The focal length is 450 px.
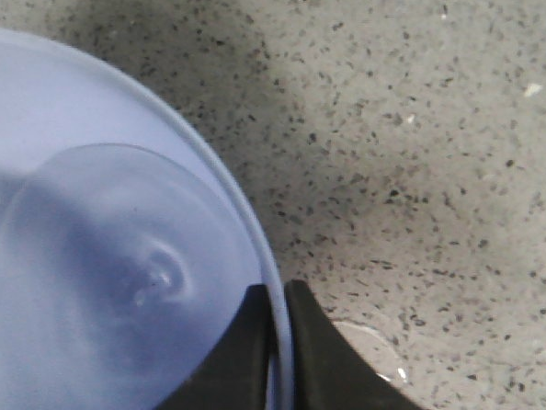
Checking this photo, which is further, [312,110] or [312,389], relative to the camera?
[312,110]

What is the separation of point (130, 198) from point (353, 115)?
78 millimetres

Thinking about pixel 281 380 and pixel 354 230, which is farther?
pixel 354 230

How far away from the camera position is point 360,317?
148mm

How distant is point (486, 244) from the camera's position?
134mm

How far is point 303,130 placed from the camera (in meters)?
0.151

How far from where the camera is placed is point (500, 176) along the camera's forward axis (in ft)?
0.431

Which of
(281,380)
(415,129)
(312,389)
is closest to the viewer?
(312,389)

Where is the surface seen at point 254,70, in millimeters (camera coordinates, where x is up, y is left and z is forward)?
(47, 7, 156)

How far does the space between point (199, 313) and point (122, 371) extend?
0.109 ft

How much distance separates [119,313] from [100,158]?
0.174ft

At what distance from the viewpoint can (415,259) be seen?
5.55 inches

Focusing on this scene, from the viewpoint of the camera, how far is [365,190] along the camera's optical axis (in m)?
0.145

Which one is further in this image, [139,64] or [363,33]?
[139,64]

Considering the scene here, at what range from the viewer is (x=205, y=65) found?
6.38 inches

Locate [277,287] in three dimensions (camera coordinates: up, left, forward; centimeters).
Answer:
(-1.9, -0.1, 10.4)

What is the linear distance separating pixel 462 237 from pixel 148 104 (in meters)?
0.103

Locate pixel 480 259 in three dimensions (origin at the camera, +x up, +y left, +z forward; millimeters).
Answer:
(-16, -62, 135)

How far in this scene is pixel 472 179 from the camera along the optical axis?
0.439ft

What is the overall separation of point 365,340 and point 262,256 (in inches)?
1.89

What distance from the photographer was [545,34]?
12.5 cm

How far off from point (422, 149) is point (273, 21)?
6.6cm

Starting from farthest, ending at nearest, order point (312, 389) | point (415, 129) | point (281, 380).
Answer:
point (415, 129)
point (281, 380)
point (312, 389)
